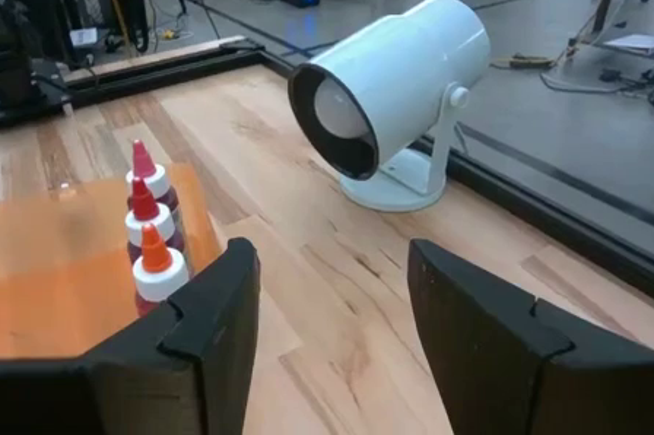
[request] Moving a pointer rightward across the image, is the bottle near x=159, y=267 reached after the big white cylinder near x=419, y=50?
[reply] no
[request] Horizontally in the camera view, the space between the big white cylinder near x=419, y=50 and the bottle near x=159, y=267 lies on which side of the bottle near x=159, y=267, right or left?
[reply] right
